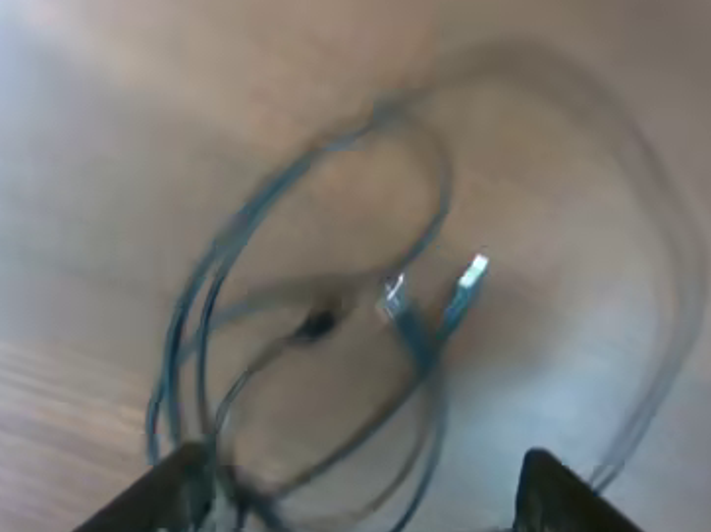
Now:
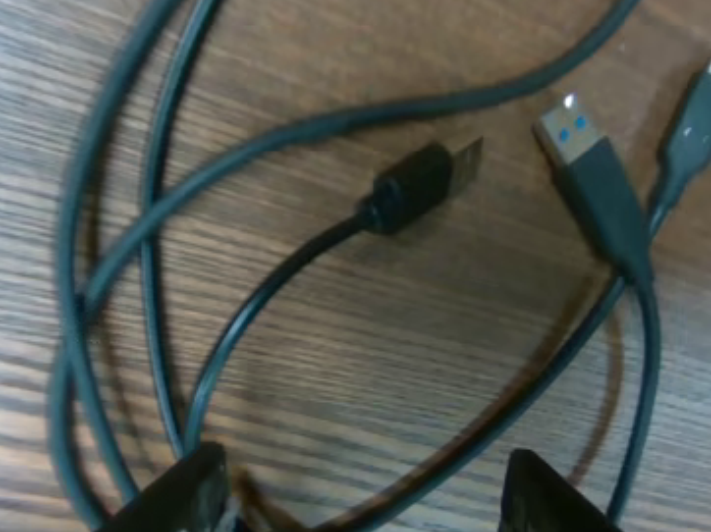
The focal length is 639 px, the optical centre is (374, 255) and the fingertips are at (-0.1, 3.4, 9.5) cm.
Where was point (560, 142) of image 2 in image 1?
[393, 303]
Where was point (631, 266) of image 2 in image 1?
[427, 366]
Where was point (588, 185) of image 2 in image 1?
[404, 325]
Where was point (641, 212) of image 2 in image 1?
[432, 340]
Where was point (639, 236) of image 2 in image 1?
[431, 351]
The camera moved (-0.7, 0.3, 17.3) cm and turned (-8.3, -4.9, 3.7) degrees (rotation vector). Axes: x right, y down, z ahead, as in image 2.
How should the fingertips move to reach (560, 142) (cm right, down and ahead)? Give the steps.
Same point in image 1: (393, 303)
Lens distortion: small
Without the rotation = (393, 303) rotated by (8.3, 4.9, -3.7) degrees = (448, 207)
Shift in x = 448 − 560 = -112 px
Pixels from centre = 448 − 374 = 74 px
Depth = (focal length × move right − pixels from centre × move ahead) ÷ shift = (639 × (-0.7) − 74 × 17.3) ÷ (-112) = (-447.3 − 1280.2) ÷ (-112) = -1727.5 ÷ (-112) = 15.4 cm
Right of the camera = (x − centre x) × depth ÷ focal length = (560 − 374) × 15.4 ÷ 639 = 4.5 cm
Down from the camera = (y − centre y) × depth ÷ focal length = (142 − 255) × 15.4 ÷ 639 = -2.7 cm
Offset = (right, down, depth) − fingertips = (4.5, -2.7, 15.4) − (-0.1, 3.4, 9.5) = (4.6, -6.1, 5.9) cm
Would closing now pinch that exact spot? no
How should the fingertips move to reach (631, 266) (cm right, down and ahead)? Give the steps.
Same point in image 1: (427, 366)
Lens distortion: small
Without the rotation = (427, 366) rotated by (8.3, 4.9, -3.7) degrees = (486, 268)
Shift in x = 486 − 631 = -145 px
Pixels from centre = 486 − 374 = 112 px
Depth = (focal length × move right − pixels from centre × move ahead) ÷ shift = (639 × (-0.7) − 112 × 17.3) ÷ (-145) = (-447.3 − 1937.6) ÷ (-145) = -2384.9 ÷ (-145) = 16.4 cm
Right of the camera = (x − centre x) × depth ÷ focal length = (631 − 374) × 16.4 ÷ 639 = 6.6 cm
Down from the camera = (y − centre y) × depth ÷ focal length = (266 − 255) × 16.4 ÷ 639 = 0.3 cm
Offset = (right, down, depth) − fingertips = (6.6, 0.3, 16.4) − (-0.1, 3.4, 9.5) = (6.7, -3.1, 6.9) cm
Would closing now pinch that exact spot? no
